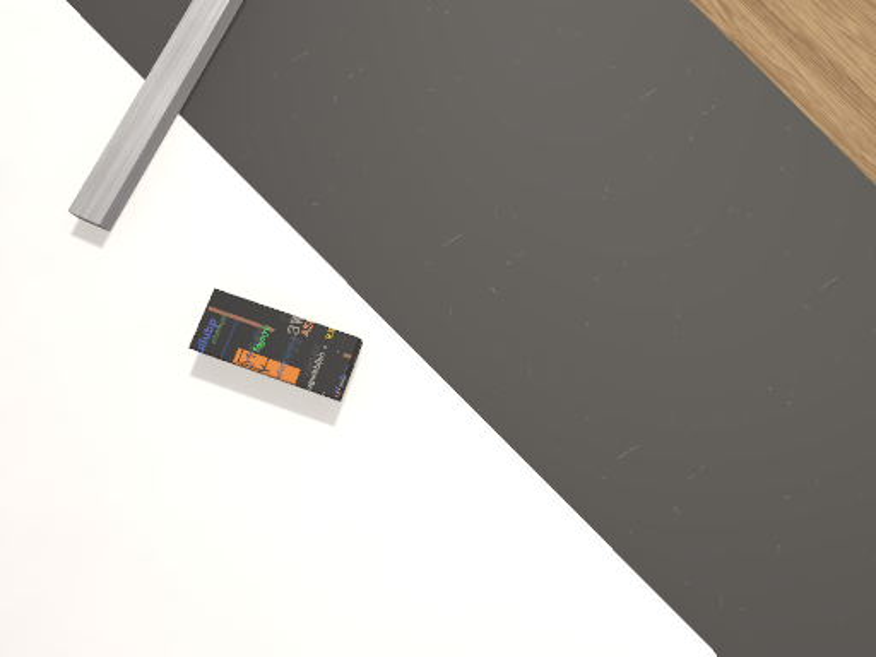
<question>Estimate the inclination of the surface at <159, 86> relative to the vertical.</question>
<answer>90°</answer>
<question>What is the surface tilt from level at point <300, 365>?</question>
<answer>0°</answer>
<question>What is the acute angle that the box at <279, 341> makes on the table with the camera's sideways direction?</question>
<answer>19°</answer>
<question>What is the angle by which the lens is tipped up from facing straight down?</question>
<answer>12°</answer>
